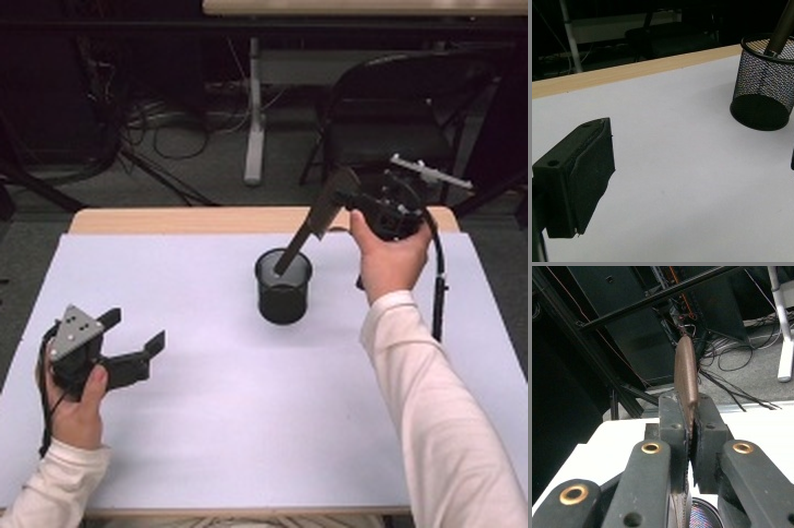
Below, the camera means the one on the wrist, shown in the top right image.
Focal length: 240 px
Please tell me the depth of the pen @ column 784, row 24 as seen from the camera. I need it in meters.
About 0.280m.

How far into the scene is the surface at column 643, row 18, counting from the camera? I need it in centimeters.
About 158.2cm from the camera.

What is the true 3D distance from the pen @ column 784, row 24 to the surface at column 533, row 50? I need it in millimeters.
1478mm or so.

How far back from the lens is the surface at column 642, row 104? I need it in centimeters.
The camera is 35.0cm from the surface at column 642, row 104.

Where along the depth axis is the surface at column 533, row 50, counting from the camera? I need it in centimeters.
The depth is 142.2cm.

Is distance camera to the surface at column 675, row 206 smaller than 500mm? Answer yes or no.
yes

